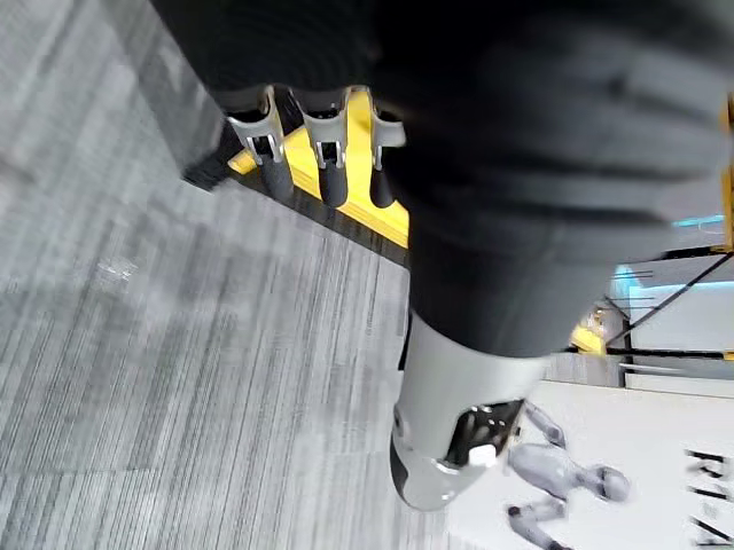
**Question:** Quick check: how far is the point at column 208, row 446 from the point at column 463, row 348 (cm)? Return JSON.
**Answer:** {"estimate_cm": 60.7}

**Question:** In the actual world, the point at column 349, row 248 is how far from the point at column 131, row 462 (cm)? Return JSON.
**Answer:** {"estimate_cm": 55.0}

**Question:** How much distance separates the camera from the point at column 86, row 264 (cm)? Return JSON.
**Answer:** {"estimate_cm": 46.4}

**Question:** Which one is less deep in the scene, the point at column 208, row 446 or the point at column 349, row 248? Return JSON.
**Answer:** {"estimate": "point at column 208, row 446"}

